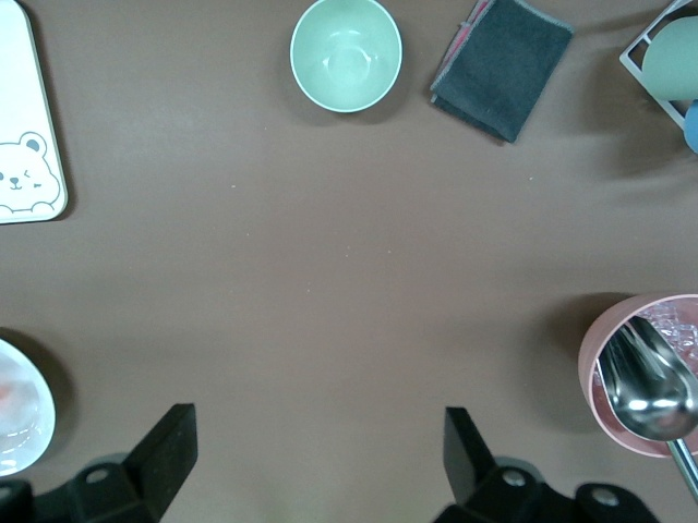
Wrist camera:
which of the metal spoon at x=644, y=375 and the point at x=45, y=454 does the camera see from farther away
=> the point at x=45, y=454
What's the depth to the point at x=437, y=71 in meters?
=> approx. 0.49 m
Say how far the point at x=556, y=340 is from the metal spoon at x=644, y=375. (in meters)
=> approx. 0.10 m
From where this photo was taken, how far away is the point at x=556, y=340 in meters?
=> approx. 0.55 m
What is the distance between the point at x=21, y=356 and the point at x=470, y=203, measured point to point in meters?
=> approx. 0.63 m
Can you tell how far the point at x=462, y=173 is from the camera in meters?
=> approx. 0.52 m
